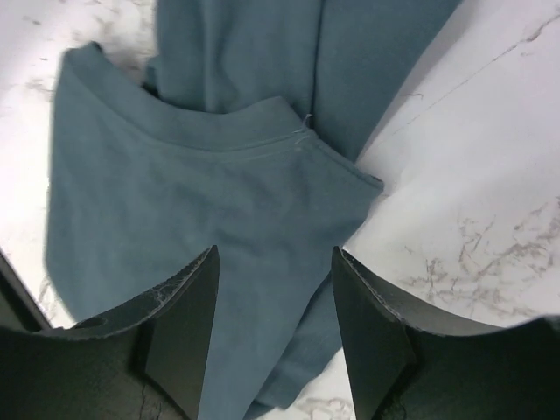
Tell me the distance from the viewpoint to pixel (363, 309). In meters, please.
~0.095 m
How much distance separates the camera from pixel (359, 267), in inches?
~4.8 in
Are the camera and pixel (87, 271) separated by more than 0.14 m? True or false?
true
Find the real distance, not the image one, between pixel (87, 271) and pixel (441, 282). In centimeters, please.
~25.0 cm
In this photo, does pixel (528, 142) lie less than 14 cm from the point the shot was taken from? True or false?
false
